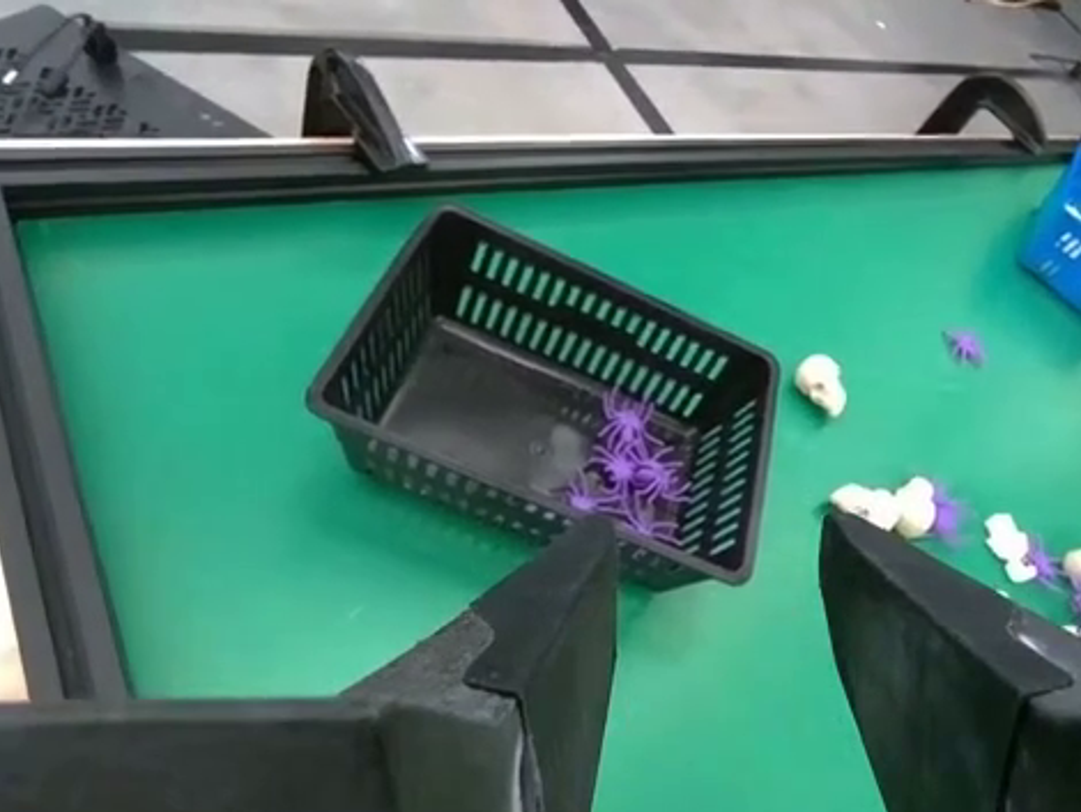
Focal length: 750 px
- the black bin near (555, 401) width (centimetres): 11
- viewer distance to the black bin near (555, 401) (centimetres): 34
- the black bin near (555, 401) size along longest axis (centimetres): 16
